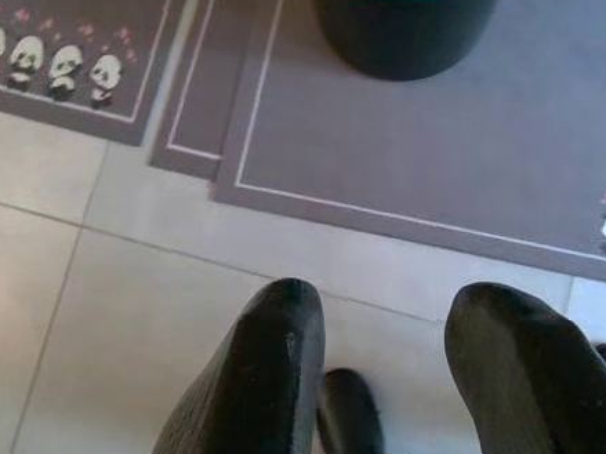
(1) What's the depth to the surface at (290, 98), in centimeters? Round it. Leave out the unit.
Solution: 69
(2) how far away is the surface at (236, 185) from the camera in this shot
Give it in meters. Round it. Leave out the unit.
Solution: 0.68
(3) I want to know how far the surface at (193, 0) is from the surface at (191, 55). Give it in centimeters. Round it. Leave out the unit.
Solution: 7
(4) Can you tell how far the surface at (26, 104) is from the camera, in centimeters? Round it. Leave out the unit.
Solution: 73
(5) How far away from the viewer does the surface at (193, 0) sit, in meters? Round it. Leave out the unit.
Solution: 0.72
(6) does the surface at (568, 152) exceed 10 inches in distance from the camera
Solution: Yes
